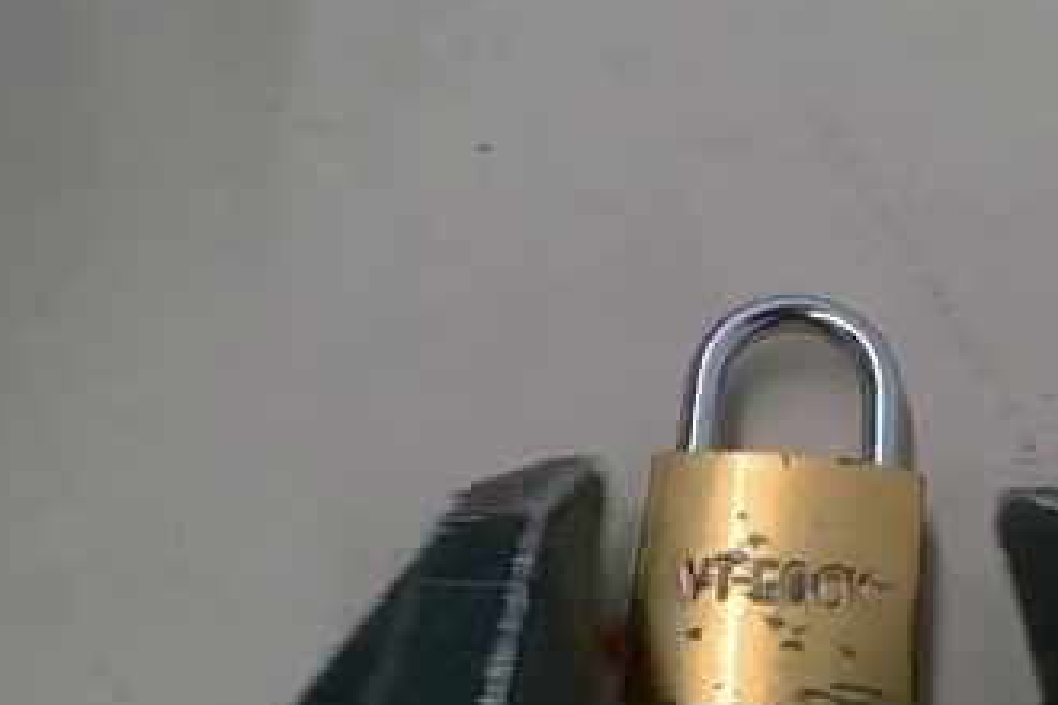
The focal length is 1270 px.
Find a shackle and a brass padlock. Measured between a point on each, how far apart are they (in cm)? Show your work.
Shackle: at (780, 315), depth ≈ 11.7 cm
Brass padlock: at (774, 636), depth ≈ 9.9 cm
Offset across the image ≈ 2.7 cm
Depth offset = 11.7 - 9.9 = 1.8 cm
Total distance = √(offset across the image² + depth offset²) = √(2.7² + 1.8²) = 3.2 cm
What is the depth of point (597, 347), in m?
0.121
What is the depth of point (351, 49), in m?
0.132
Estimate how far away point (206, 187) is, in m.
0.126
